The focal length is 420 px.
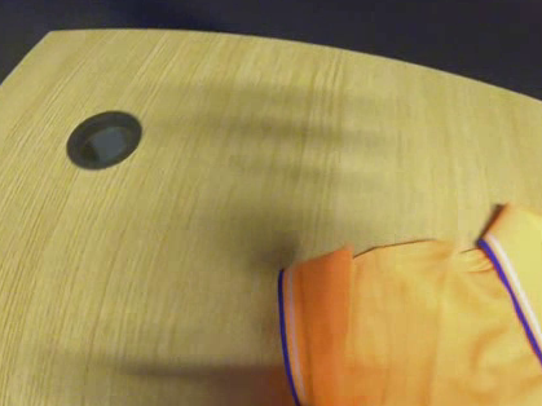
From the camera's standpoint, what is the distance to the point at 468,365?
192 mm

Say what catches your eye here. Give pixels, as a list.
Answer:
- sleeve [311,344]

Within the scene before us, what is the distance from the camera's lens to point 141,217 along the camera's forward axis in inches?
9.94

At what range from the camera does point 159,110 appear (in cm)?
30.1

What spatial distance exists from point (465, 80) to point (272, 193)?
22.4cm

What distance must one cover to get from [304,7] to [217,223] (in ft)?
0.684

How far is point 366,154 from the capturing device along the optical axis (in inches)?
11.16

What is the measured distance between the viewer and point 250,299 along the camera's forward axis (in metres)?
0.226

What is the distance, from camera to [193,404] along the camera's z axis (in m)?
0.194

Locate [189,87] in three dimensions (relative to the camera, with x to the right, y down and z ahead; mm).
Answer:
(-66, -105, 315)

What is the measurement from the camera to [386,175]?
0.901ft

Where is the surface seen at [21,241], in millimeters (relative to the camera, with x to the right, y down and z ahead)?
(-170, 23, 243)

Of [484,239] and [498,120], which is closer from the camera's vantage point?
[484,239]

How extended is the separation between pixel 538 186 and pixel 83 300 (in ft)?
1.104

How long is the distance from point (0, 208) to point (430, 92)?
1.157ft

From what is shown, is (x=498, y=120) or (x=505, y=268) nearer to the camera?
(x=505, y=268)

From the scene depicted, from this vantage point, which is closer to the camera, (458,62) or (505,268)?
(505,268)

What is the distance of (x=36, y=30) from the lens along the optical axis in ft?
1.157
